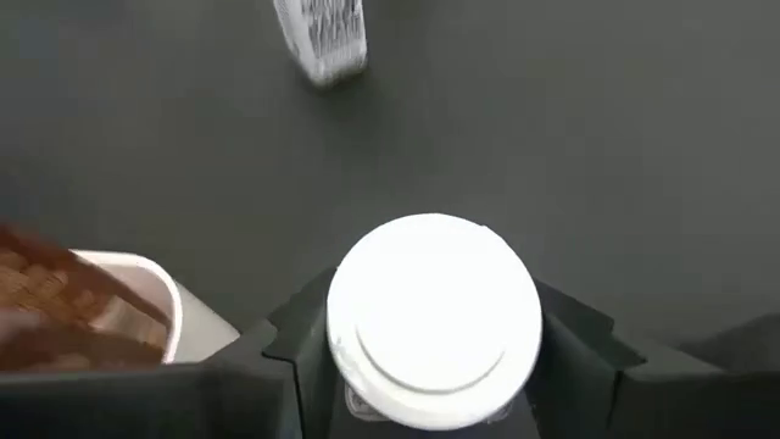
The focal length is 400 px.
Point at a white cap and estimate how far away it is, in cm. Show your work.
Pixel: (434, 310)
Edge pixels: (328, 321), (541, 321)
Span in the image = 541 - 328 = 213 px
Actual span: about 4.2 cm
Depth = focal length * actual span / span in the image = 400 * 4.2 / 213 = 7.9 cm
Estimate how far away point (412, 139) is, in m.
0.245
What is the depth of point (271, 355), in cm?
6.1
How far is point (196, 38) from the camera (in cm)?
28.9
